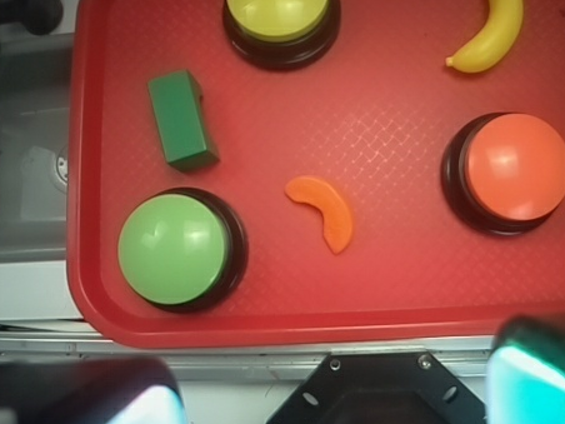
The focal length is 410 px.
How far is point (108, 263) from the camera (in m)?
0.292
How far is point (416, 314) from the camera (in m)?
0.287
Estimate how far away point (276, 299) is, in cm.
29.1
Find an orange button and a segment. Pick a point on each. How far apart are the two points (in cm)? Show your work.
Orange button: pixel (513, 170), depth ~ 26.4 cm
Segment: pixel (324, 210), depth ~ 28.9 cm
Offset across the image ~ 12.5 cm
Depth offset = 28.9 - 26.4 = 2.5 cm
Straight-line distance = sqrt(offset across the image**2 + depth offset**2) = sqrt(12.5**2 + 2.5**2) = 12.7 cm
